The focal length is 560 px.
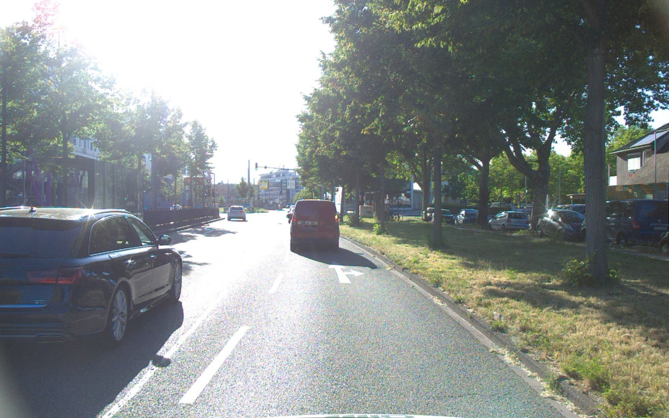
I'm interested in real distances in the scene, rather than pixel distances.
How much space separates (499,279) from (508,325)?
4256 mm

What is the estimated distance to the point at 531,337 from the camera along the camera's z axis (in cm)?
654

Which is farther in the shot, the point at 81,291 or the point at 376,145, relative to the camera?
the point at 376,145

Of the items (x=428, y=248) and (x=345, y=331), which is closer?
(x=345, y=331)

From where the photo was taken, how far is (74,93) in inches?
671

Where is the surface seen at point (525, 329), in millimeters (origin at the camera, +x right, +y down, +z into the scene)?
(2295, 1454, 6938)

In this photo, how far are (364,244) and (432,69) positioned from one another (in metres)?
11.0

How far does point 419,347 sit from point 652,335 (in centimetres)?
256

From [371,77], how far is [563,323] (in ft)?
36.9

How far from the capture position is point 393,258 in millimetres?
16192

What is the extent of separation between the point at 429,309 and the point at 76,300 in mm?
5878

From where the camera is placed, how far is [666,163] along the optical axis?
44.5 meters

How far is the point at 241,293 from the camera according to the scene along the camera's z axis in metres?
10.5

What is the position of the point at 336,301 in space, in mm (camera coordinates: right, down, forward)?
(-70, 1572, 9699)

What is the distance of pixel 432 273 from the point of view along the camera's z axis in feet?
41.7

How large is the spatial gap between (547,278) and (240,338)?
23.1 feet

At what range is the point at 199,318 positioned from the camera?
26.7 feet

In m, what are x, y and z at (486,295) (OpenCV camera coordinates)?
(2.43, 1.42, 9.32)

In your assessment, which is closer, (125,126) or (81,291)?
(81,291)

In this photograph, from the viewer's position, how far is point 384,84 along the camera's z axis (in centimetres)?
1800

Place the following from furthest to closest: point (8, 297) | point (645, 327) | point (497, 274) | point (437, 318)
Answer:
point (497, 274)
point (437, 318)
point (645, 327)
point (8, 297)

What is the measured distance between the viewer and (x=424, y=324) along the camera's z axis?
792 cm

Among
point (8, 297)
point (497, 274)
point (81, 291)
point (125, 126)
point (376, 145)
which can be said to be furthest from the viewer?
point (376, 145)
